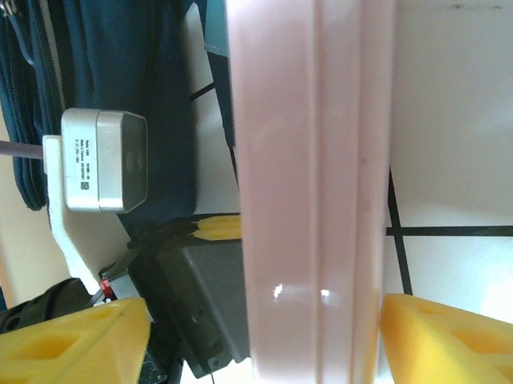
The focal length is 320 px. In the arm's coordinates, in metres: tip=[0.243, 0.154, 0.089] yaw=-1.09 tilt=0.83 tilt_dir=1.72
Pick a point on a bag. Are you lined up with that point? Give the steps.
Bag: at (81, 54)
Where the gripper would land if lowered vertically: (383, 242)
Gap right in the picture: about -0.147 m
Gap up in the picture: about 0.096 m
Picture right, in the arm's axes = (cos(yaw), sin(yaw)) = (cos(-1.09), sin(-1.09)) = (0.462, -0.887)
Picture up, in the arm's axes = (-sin(yaw), cos(yaw)) = (0.887, 0.462)
Move = gap right * picture right + gap up * picture up = -0.147 * (0.462, -0.887) + 0.096 * (0.887, 0.462) = (0.017, 0.175) m
Goal = tip + move = (0.243, 0.154) + (0.017, 0.175) = (0.260, 0.329) m
Distance to move = sqrt(0.017^2 + 0.175^2) = 0.176 m
Lined up (within 0.02 m)? 0.176 >= 0.02, so no
